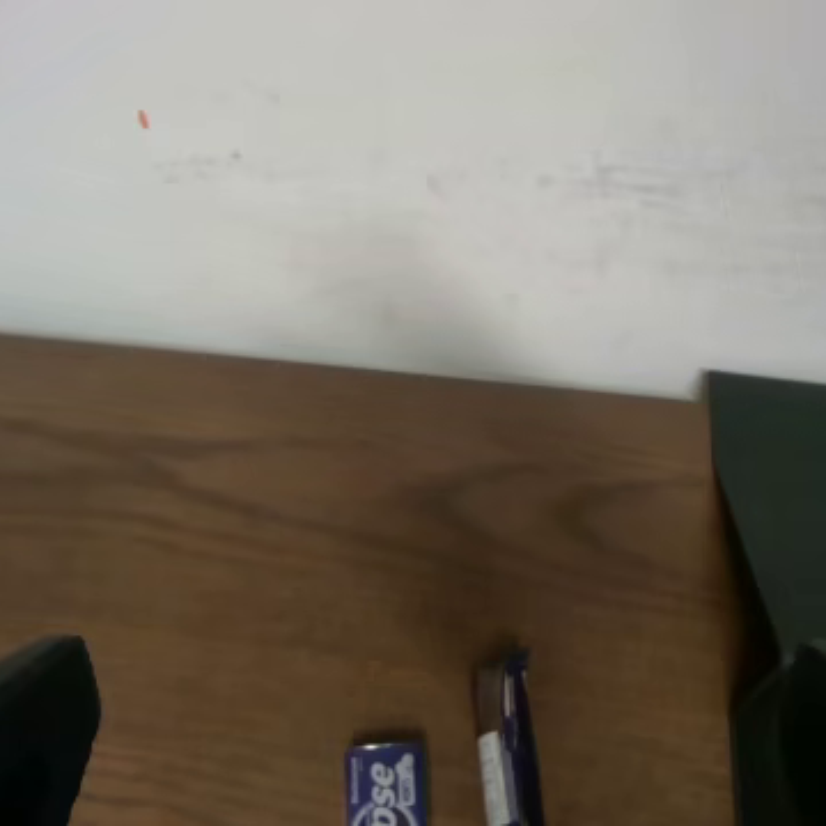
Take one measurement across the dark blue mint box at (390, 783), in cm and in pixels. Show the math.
Physical size ~ 3.7 cm
Edges: (347, 783), (423, 783)
Size in the image = 423 - 347 = 76 px
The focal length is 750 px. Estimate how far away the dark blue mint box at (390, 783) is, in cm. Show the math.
Depth = focal length * physical size / size in the image = 750 * 3.7 / 76 = 36.5 cm
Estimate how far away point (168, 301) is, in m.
0.559
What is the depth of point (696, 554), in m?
0.455
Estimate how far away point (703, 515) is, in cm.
47.1
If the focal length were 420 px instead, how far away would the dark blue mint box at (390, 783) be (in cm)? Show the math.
Depth = focal length * physical size / size in the image = 420 * 3.7 / 76 = 20.4 cm
